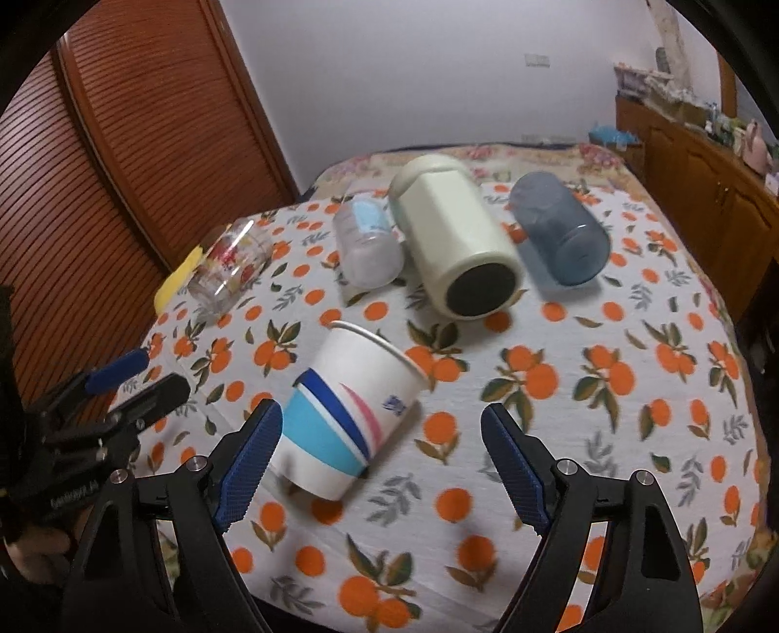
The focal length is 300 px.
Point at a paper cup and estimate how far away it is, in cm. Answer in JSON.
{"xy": [358, 390], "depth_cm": 14.4}
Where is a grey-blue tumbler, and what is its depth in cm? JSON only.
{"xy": [572, 242], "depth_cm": 18.5}
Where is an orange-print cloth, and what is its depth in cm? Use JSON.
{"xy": [623, 370], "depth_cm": 16.0}
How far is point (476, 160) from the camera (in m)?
1.04
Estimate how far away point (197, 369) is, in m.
0.26
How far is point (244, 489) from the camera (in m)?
0.08
